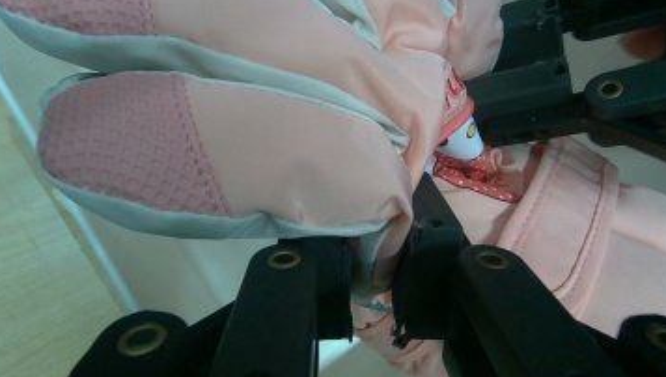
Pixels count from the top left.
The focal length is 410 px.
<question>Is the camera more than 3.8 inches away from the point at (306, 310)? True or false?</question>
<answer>False.</answer>
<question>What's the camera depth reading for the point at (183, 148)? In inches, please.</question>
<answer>2.8 inches.</answer>
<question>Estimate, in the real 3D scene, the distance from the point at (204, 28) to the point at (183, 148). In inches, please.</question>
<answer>0.8 inches.</answer>
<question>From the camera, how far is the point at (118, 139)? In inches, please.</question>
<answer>2.7 inches.</answer>
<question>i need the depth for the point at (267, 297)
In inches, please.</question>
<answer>2.5 inches.</answer>
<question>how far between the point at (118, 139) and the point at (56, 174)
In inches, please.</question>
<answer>0.4 inches.</answer>
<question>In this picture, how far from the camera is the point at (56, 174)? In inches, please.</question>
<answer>2.6 inches.</answer>
